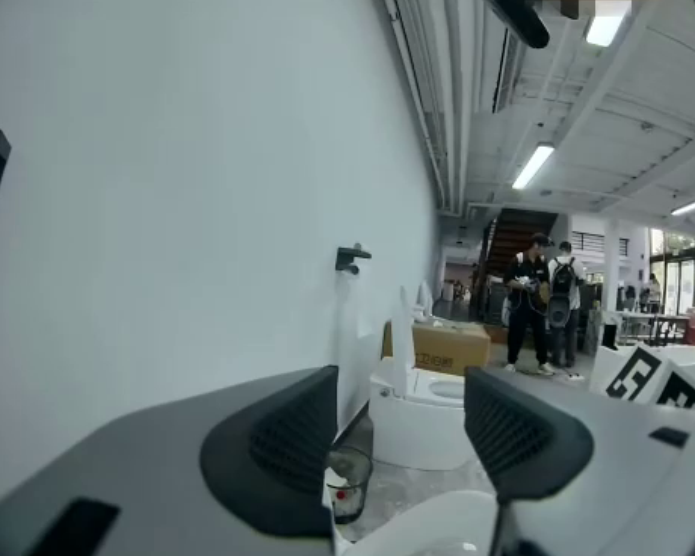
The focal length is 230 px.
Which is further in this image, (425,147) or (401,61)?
(425,147)

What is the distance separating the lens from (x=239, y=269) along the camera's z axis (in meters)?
0.557

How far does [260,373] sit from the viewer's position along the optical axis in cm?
65.1

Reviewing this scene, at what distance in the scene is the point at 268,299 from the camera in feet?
2.156

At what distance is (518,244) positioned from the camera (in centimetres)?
371.7

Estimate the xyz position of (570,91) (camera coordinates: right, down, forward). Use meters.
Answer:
(1.898, -1.690, 1.029)

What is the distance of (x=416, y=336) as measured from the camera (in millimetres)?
1643

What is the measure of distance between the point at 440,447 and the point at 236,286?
3.842 feet

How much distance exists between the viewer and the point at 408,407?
991 mm

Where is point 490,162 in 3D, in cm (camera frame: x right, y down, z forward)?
(201.7, -169.4, 263.8)

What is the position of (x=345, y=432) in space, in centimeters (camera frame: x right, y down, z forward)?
(-4.6, 91.1, 123.4)

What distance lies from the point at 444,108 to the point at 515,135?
123.0 centimetres

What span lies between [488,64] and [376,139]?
110.6 centimetres

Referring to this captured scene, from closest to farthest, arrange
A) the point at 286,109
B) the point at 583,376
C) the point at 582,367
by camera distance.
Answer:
the point at 286,109
the point at 583,376
the point at 582,367

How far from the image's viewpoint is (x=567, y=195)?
2718 millimetres

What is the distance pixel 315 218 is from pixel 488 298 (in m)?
4.114

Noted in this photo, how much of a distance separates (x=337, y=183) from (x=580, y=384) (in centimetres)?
312.1

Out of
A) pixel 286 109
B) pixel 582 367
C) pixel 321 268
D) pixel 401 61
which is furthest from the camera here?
pixel 582 367

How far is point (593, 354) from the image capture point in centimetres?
239.8

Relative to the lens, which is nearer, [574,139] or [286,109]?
[286,109]

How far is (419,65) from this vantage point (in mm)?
1227

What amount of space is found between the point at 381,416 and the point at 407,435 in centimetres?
16.7

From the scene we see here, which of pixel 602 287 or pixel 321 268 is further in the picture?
pixel 602 287
